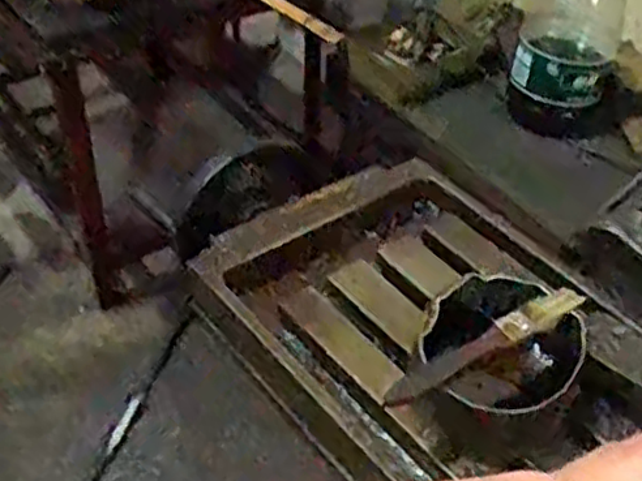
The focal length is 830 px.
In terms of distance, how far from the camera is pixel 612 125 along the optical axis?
1501mm

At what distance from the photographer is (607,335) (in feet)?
1.794

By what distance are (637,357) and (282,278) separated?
0.910 feet

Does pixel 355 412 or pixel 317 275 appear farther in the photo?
pixel 317 275

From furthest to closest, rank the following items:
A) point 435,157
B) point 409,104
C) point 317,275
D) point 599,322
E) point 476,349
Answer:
point 409,104 > point 435,157 > point 317,275 > point 599,322 > point 476,349

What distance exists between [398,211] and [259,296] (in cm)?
14.3

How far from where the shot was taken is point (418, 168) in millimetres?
737

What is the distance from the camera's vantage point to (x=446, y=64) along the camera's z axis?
170.4 centimetres

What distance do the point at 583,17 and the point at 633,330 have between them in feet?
3.337

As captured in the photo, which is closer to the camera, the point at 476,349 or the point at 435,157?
the point at 476,349

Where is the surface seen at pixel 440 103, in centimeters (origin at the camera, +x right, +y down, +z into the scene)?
(21.8, -25.0, 150.5)

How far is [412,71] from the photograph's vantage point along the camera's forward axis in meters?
1.709

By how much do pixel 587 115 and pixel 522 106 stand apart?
5.00 inches

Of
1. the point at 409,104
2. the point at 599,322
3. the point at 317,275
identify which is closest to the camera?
the point at 599,322

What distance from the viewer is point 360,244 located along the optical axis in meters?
0.695

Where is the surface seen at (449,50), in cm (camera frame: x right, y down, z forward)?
(26.7, -39.5, 171.3)

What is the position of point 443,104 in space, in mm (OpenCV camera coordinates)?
(222, -246, 1501)

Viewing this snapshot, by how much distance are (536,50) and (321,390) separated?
40.75 inches

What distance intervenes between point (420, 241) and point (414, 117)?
2.679 feet

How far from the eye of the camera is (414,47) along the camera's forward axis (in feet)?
5.544

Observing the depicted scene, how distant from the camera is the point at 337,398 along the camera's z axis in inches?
23.36

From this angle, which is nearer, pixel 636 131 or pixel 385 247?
pixel 385 247

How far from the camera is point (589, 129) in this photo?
148.1cm
